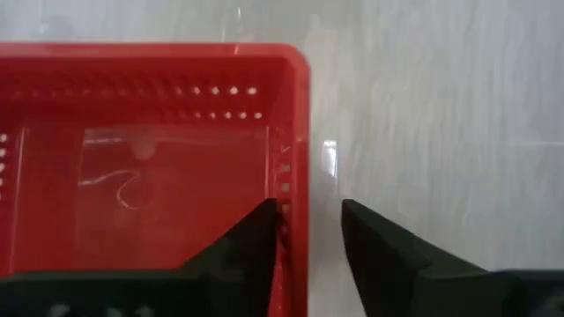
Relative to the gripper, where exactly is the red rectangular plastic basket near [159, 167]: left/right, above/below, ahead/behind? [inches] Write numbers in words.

left three inches, up zero inches, forward one inch

